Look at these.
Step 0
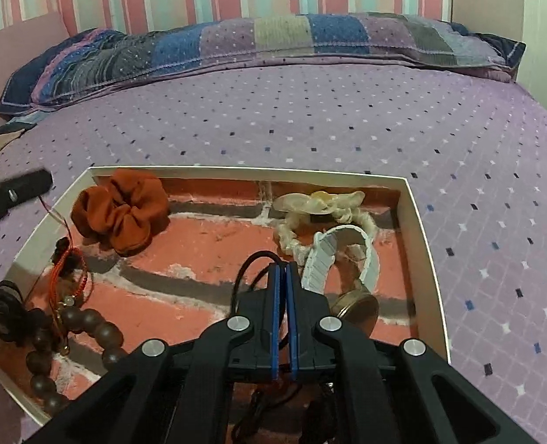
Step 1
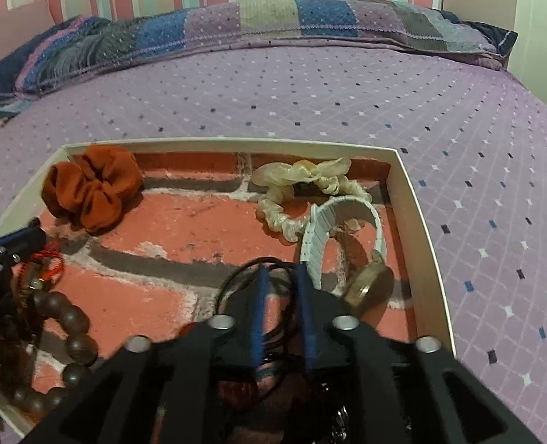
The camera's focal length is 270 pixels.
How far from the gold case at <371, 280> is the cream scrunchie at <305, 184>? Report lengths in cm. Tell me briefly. approx 9 cm
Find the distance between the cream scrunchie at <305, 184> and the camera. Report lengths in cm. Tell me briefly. Somewhere near 19 cm.
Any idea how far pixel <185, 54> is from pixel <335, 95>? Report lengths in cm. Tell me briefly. Close to 52 cm.
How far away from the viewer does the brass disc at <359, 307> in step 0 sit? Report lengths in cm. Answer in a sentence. The camera is 13 cm from the brass disc at <359, 307> in step 0.
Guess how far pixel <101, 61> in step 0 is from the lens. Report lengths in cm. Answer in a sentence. It's 70 cm away.
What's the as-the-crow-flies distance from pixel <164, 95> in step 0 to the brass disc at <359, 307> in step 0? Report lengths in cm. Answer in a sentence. My estimate is 63 cm.
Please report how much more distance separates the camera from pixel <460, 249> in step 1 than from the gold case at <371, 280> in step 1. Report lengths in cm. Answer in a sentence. That's about 5 cm.
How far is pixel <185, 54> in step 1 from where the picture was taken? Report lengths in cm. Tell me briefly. 62 cm, roughly.
